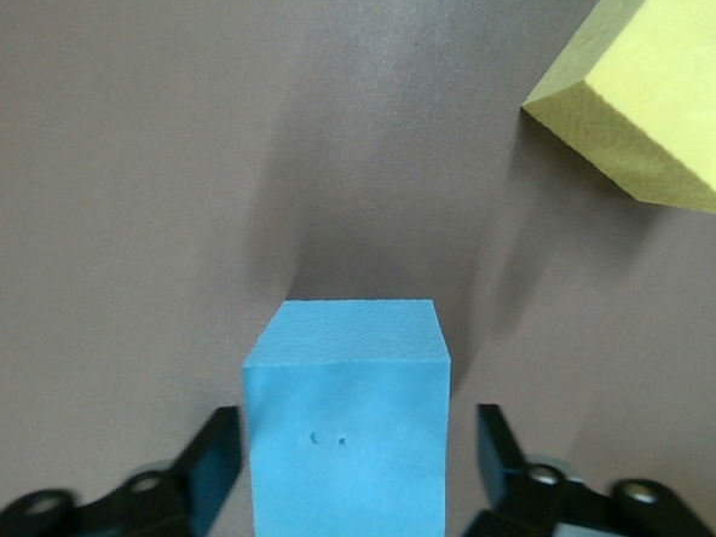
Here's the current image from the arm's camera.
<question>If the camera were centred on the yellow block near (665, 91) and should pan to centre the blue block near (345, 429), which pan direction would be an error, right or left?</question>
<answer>right</answer>
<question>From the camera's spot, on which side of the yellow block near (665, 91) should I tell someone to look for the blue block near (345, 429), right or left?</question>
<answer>left</answer>
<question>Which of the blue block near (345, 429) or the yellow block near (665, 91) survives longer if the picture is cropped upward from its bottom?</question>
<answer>the yellow block</answer>
